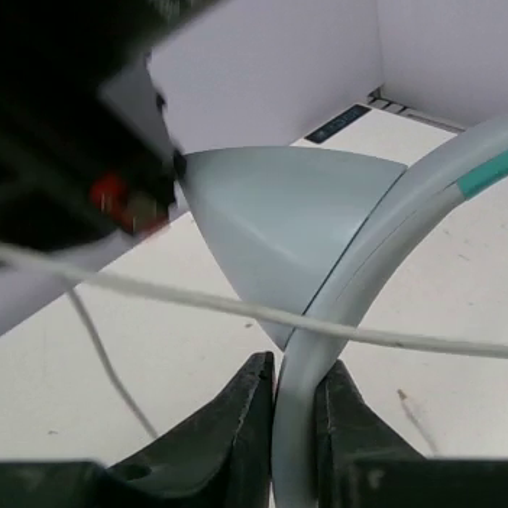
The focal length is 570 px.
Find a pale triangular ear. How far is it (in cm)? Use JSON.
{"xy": [277, 210], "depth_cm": 13.0}
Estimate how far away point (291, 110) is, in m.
0.780
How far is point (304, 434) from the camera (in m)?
0.127
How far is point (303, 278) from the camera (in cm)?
12.6
